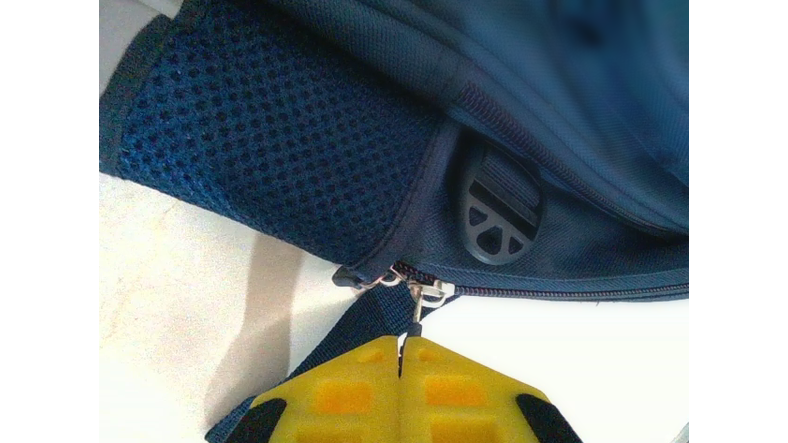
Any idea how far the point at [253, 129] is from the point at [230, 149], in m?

0.006 meters

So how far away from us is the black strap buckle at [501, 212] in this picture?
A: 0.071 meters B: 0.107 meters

B

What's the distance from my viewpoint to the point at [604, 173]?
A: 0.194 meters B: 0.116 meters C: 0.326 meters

B

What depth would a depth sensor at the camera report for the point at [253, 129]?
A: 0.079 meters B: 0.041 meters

A

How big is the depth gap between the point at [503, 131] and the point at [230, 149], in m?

0.021 meters

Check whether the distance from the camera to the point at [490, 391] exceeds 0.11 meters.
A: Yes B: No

B

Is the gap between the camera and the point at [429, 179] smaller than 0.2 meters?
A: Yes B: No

A

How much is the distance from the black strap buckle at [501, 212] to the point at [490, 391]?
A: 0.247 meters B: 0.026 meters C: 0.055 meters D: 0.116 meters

C

